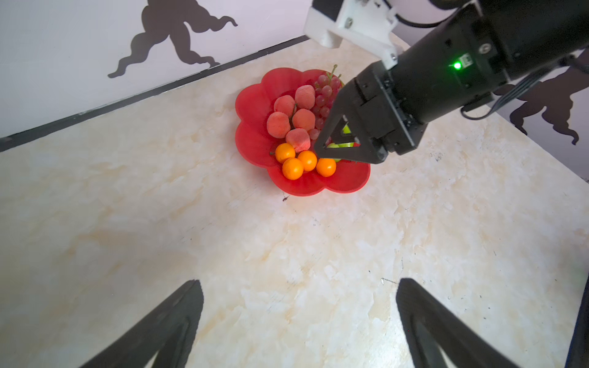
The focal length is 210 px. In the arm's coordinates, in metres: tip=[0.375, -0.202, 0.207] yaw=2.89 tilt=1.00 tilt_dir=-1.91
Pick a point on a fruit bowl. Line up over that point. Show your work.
Fruit bowl: pixel (256, 144)
Where the gripper would land: (275, 299)
Offset right in the image ≈ -0.041 m
Offset up in the image ≈ 0.207 m
Image right, in the arm's axes = (cos(yaw), sin(yaw)) = (cos(2.89), sin(2.89)) = (-0.969, 0.249)
Image up, in the arm's axes = (-sin(yaw), cos(yaw)) = (-0.249, -0.969)
Move = offset right * image right + offset up * image up = -0.041 * (-0.969, 0.249) + 0.207 * (-0.249, -0.969) = (-0.012, -0.211) m
Target = tip + move = (0.375, -0.202) + (-0.012, -0.211) = (0.363, -0.413) m
Distance to move = sqrt((-0.012)^2 + (-0.211)^2) = 0.211 m
Already lined up (within 0.02 m)? 0.211 >= 0.02, so no
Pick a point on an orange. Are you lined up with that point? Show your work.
Orange: pixel (307, 157)
Where the gripper would land: (275, 299)
Offset right in the image ≈ 0.042 m
Offset up in the image ≈ 0.186 m
Image right, in the arm's axes = (cos(yaw), sin(yaw)) = (cos(2.89), sin(2.89)) = (-0.969, 0.249)
Image up, in the arm's axes = (-sin(yaw), cos(yaw)) = (-0.249, -0.969)
Move = offset right * image right + offset up * image up = 0.042 * (-0.969, 0.249) + 0.186 * (-0.249, -0.969) = (-0.087, -0.170) m
Target = tip + move = (0.375, -0.202) + (-0.087, -0.170) = (0.288, -0.372) m
Distance to move = sqrt((-0.087)^2 + (-0.170)^2) = 0.191 m
Lined up (within 0.02 m)? 0.191 >= 0.02, so no
